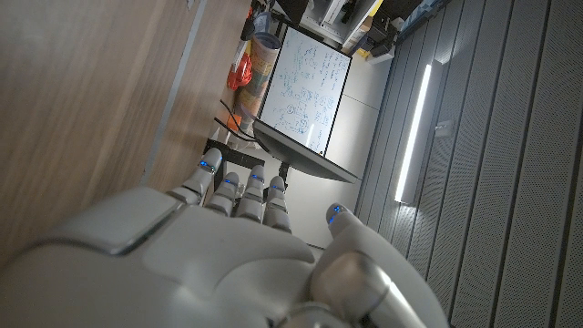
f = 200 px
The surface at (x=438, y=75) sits 1.86 metres from the camera.
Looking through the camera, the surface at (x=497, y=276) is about 1.09 metres away.
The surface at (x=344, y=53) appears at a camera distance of 2.26 metres.
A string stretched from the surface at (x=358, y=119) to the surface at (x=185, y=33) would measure 2.64 metres.
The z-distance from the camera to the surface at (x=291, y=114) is 2.10 metres.
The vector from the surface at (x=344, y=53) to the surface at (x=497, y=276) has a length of 2.14 metres.
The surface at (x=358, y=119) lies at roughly 2.63 metres from the camera.
